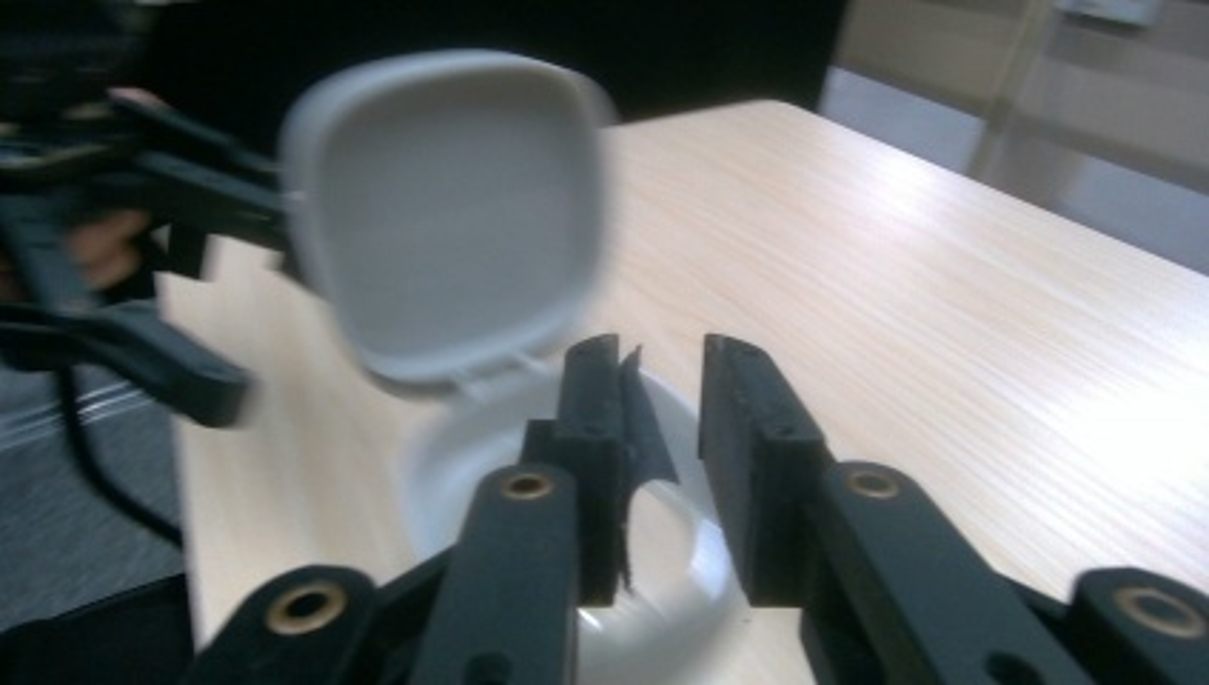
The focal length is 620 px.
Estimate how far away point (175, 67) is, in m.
0.82
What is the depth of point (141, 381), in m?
0.17
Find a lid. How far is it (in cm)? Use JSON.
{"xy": [443, 161], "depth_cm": 13.6}
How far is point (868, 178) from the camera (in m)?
0.52
